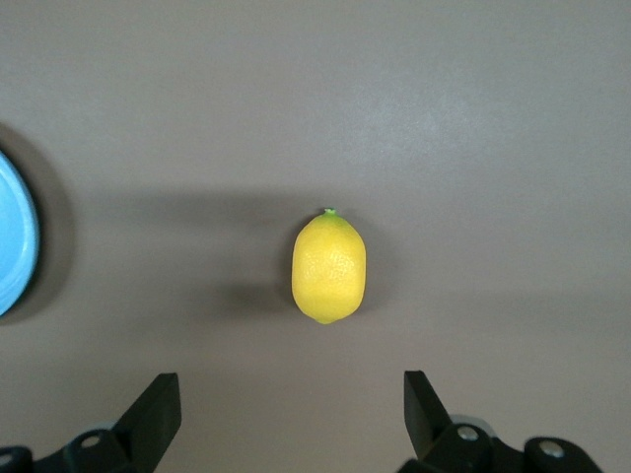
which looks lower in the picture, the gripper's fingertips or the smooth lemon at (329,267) The gripper's fingertips are lower in the picture.
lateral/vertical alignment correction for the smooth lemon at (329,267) Jog 0.02m to the right and 0.02m up.
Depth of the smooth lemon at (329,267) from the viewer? About 0.29m from the camera.
